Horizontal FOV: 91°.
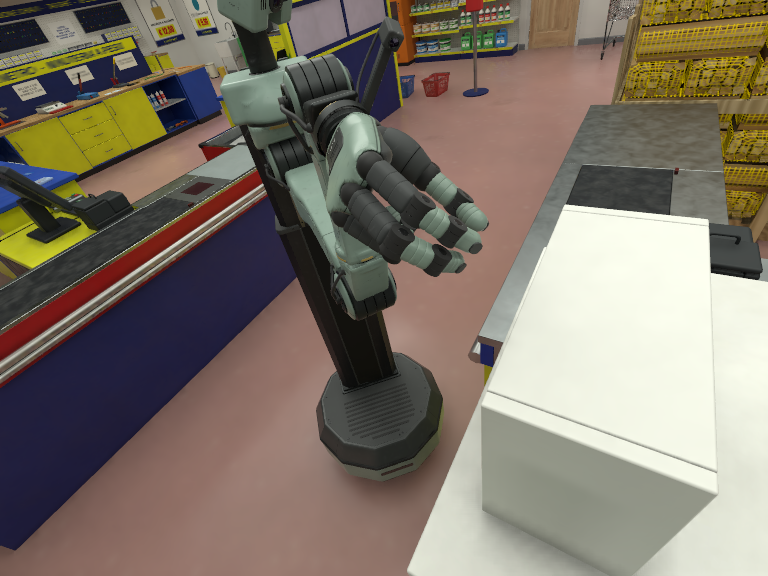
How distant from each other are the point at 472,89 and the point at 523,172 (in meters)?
2.897

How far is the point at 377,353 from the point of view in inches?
63.40

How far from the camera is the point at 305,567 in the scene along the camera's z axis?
1.453 m

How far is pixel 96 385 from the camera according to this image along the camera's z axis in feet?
6.014

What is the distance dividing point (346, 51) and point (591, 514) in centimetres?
513.7

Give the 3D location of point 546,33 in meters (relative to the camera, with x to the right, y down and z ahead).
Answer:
(2.915, -4.565, 6.720)

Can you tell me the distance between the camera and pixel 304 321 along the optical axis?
98.45 inches

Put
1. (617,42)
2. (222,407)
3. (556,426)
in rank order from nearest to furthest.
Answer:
(556,426) < (222,407) < (617,42)

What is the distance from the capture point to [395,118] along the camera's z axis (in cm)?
534.2

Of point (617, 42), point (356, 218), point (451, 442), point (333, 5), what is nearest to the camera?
point (356, 218)

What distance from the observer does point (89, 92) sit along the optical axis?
608.7cm

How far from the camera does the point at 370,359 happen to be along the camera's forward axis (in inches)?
63.86

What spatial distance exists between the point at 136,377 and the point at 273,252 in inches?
43.51

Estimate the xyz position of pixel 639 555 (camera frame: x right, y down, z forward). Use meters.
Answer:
(0.208, 0.218, 0.305)

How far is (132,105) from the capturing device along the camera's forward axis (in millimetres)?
6043

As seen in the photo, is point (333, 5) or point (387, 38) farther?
point (333, 5)

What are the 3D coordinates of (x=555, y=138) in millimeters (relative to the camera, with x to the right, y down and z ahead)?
(1801, -1570, 3933)

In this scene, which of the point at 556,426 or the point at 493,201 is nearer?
the point at 556,426

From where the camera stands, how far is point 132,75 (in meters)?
6.542

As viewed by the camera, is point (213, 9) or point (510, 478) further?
point (213, 9)

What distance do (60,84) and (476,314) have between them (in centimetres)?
732.6

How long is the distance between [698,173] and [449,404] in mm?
1420

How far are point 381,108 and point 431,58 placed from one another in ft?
10.809
